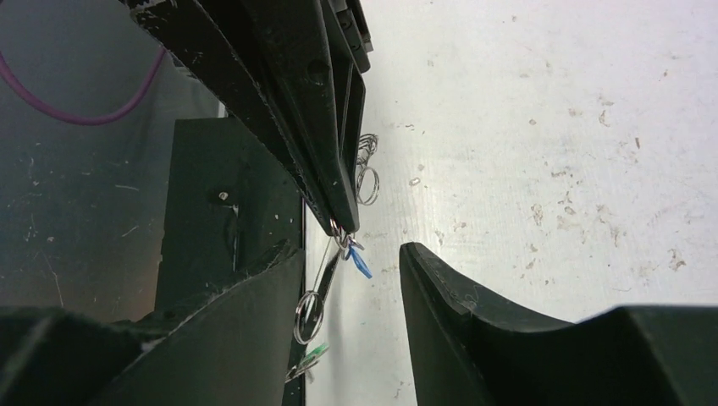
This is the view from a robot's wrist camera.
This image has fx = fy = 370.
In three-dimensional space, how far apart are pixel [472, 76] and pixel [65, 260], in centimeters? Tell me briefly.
Taking depth into account, pixel [472, 76] and pixel [65, 260] are 45.1 cm apart.
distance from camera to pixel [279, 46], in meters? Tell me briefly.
The camera is separated from pixel [279, 46] by 0.120 m.
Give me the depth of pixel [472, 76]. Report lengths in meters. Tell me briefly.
The range from the camera to pixel [472, 76] is 0.404 m.
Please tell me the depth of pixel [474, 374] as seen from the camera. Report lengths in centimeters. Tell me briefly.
Looking through the camera, pixel [474, 374] is about 6.2 cm away.
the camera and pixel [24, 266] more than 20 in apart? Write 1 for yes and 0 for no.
0
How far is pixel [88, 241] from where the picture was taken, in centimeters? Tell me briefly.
Pixel [88, 241] appears at a camera distance of 34.9 cm.
